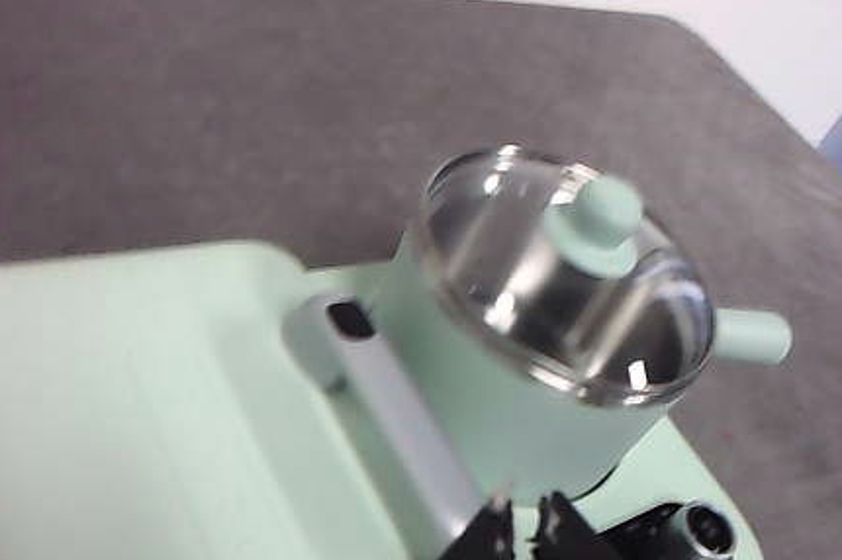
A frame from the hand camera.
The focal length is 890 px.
Does dragging the lid leftward take it away from the middle of the image?
[A] no [B] yes
-> [A] no
With the camera turning rightward, would whatever is at the centre of the current view leave the shot later or earlier than the lid?
[A] earlier [B] later
-> [A] earlier
